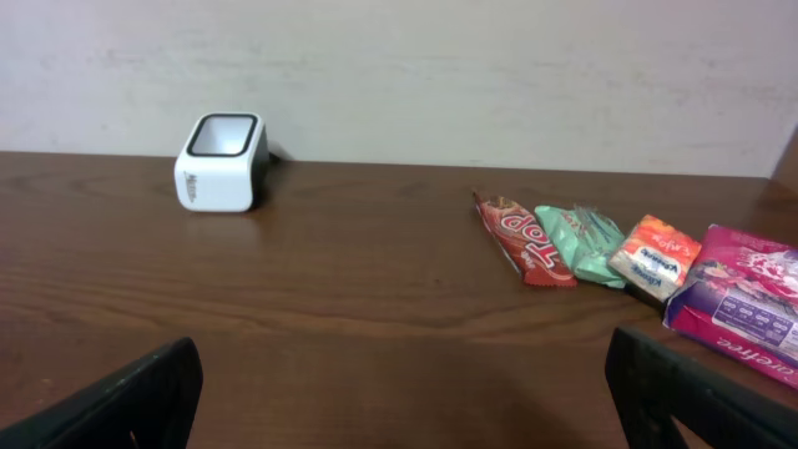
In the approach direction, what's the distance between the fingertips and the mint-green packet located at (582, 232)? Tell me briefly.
Approximately 11.6 in.
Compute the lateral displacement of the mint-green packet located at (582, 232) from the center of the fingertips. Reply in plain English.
For the mint-green packet located at (582, 232): 7.3 in to the right.
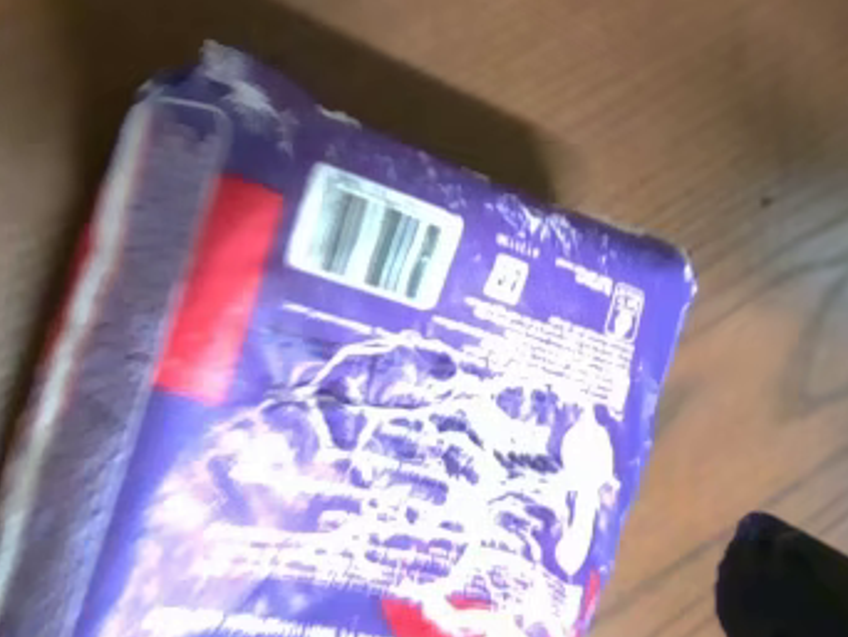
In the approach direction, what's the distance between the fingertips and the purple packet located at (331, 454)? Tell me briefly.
Approximately 1.8 in.
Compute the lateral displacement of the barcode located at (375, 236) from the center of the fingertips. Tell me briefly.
For the barcode located at (375, 236): 0.4 in to the right.
